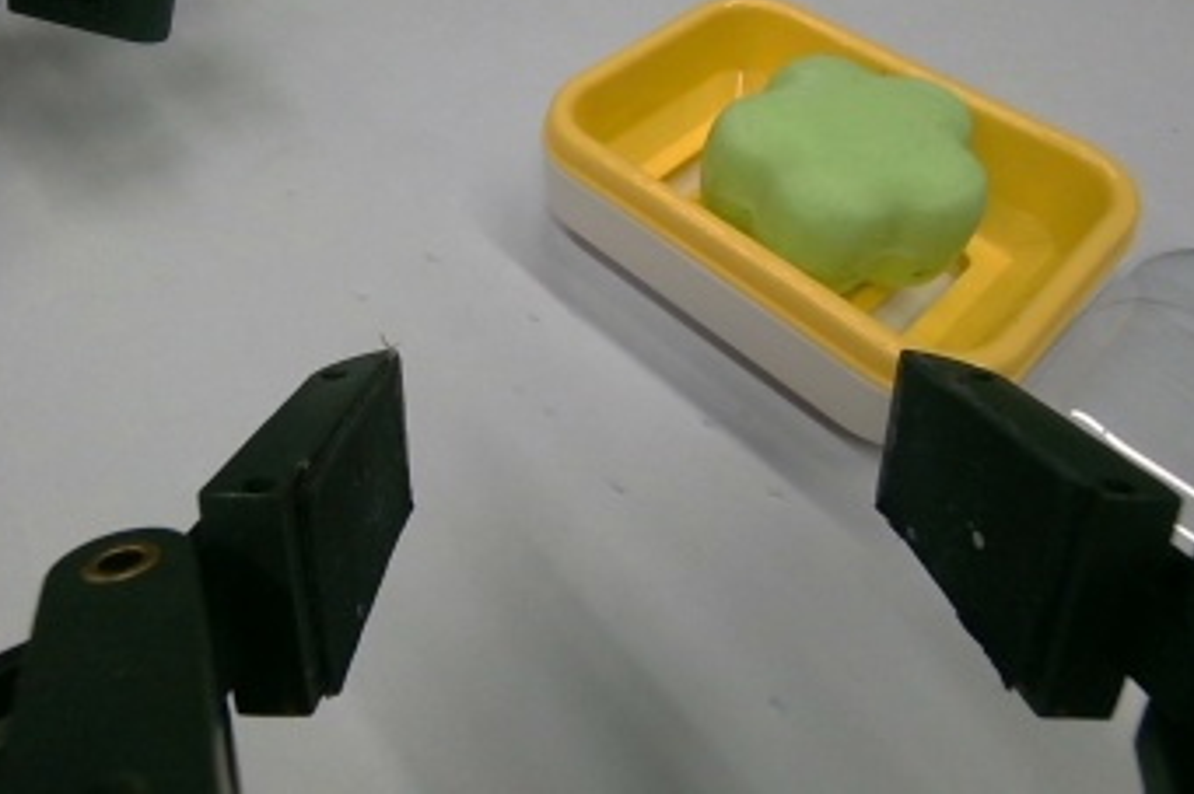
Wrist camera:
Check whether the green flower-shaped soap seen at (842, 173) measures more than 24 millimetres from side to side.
Yep
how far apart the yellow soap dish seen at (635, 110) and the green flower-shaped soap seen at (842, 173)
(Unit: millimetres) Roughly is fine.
71 millimetres
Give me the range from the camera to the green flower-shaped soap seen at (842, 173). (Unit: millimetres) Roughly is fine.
164 millimetres
